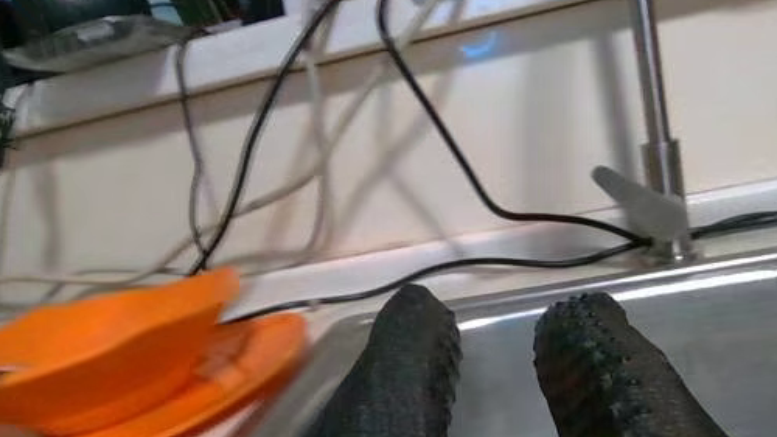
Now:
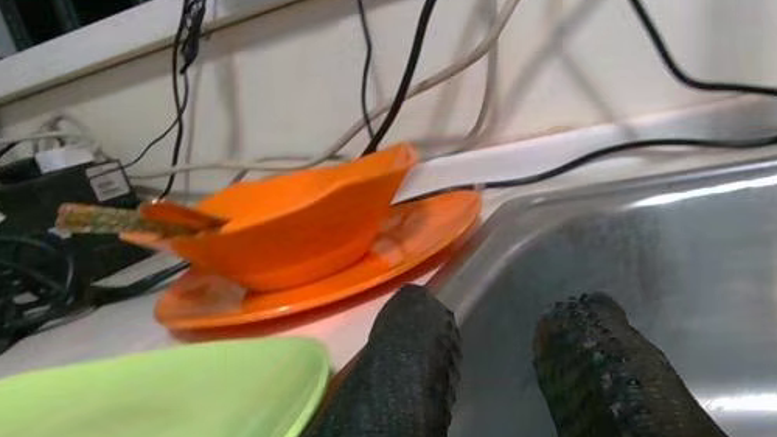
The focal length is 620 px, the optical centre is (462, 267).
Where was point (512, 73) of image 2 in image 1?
[345, 191]
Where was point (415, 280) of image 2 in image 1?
[229, 422]
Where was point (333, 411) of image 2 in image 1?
on the gripper
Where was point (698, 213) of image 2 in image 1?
[515, 335]
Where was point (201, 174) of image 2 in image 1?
[10, 287]
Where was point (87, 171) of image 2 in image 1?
out of view
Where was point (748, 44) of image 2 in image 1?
[558, 173]
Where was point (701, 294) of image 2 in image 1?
[523, 411]
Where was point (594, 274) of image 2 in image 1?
hidden
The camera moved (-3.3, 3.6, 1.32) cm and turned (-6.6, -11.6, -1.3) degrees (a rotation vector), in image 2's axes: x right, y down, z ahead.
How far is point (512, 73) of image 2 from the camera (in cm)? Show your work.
Match in image 1: (345, 191)
Lens distortion: small
With the camera's turn undone = (345, 191) rotated by (6.6, 11.6, 1.3) degrees = (473, 118)
Disparity in y = 118 - 73 = 45 px
Pixels from centre = 118 - 267 = -149 px
Depth = (focal length * move down - pixels from centre * move ahead) / disparity = (620 * 3.6 - (-149) * 1.32) / 45 = (2232 - (-196.68)) / 45 = 2428.68 / 45 = 54.0 cm
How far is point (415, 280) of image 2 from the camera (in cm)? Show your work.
Match in image 1: (229, 422)
Lens distortion: small
With the camera's turn undone = (229, 422) rotated by (6.6, 11.6, 1.3) degrees = (365, 338)
Disparity in y = 338 - 280 = 58 px
Pixels from centre = 338 - 267 = 71 px
Depth = (focal length * move down - pixels from centre * move ahead) / disparity = (620 * 3.6 - 71 * 1.32) / 58 = (2232 - 93.72) / 58 = 2138.28 / 58 = 36.9 cm
